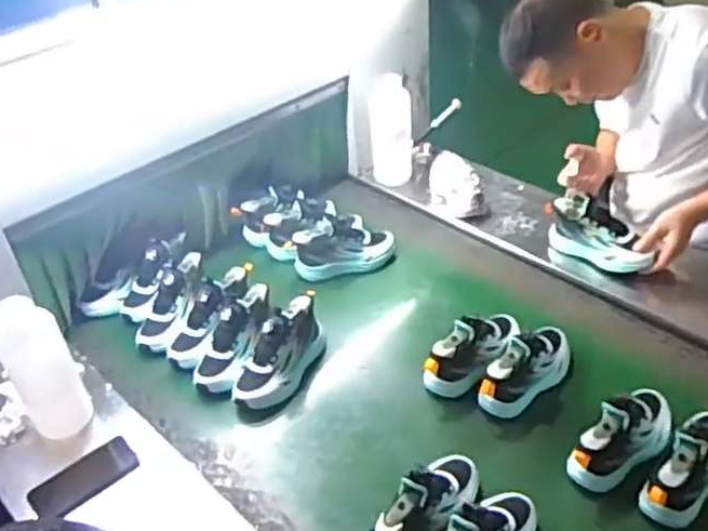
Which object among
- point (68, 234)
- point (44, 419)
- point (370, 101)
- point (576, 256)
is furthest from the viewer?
point (370, 101)

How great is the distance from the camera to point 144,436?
1.175 meters

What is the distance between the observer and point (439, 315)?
4.836 feet

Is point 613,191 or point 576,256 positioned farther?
point 613,191

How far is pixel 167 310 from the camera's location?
1368 millimetres

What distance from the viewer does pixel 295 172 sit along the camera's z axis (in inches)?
64.99

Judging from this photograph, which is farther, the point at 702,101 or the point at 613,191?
the point at 613,191

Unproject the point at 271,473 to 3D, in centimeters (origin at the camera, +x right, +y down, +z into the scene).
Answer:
(-13.3, 33.5, 114.5)

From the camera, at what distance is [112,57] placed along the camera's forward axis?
4.059 ft

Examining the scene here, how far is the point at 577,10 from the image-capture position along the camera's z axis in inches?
54.83

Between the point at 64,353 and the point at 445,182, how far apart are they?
36.44 inches

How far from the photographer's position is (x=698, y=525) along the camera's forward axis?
97.8cm

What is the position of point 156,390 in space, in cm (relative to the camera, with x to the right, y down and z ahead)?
(-35.8, 22.7, 128.5)

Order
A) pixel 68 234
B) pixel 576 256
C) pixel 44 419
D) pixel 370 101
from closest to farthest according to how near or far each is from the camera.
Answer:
pixel 44 419 → pixel 68 234 → pixel 576 256 → pixel 370 101

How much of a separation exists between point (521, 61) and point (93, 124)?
31.97 inches

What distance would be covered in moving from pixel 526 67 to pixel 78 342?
103.0cm

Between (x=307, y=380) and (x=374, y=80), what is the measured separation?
0.734 meters

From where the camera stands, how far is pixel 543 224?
5.032ft

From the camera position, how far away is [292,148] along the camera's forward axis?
161.9 centimetres

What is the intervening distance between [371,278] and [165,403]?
1.639 ft

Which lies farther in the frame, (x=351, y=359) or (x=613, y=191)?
(x=613, y=191)

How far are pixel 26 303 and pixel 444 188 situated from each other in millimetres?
953

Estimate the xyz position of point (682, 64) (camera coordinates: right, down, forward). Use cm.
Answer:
(59.8, -36.6, 130.2)
